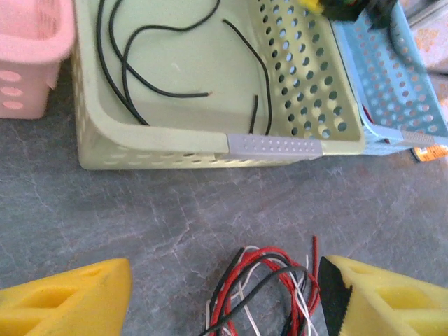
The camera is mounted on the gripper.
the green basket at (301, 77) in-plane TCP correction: right: 7.4 cm, then up: 3.6 cm
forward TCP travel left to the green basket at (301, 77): 20.9 cm
